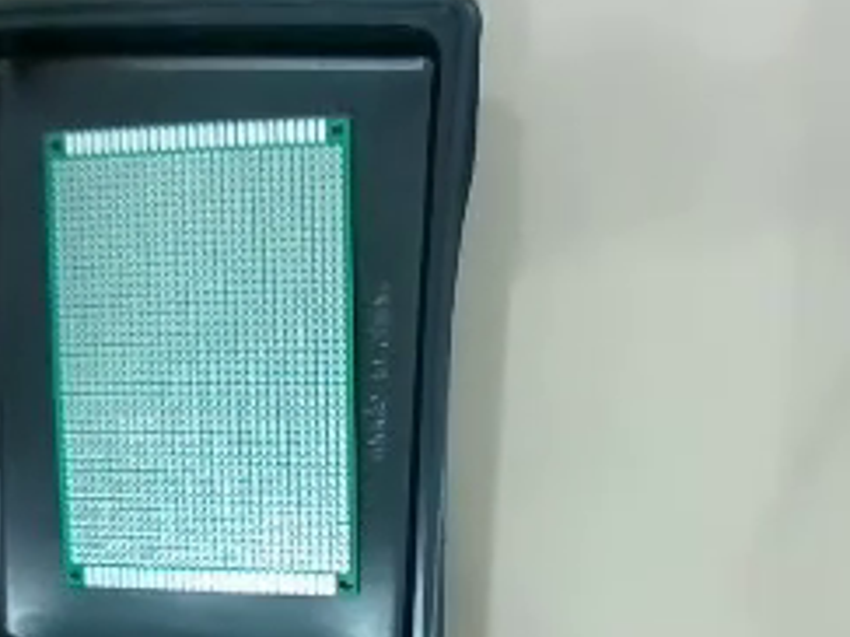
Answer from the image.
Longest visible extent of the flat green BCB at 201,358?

11.9cm

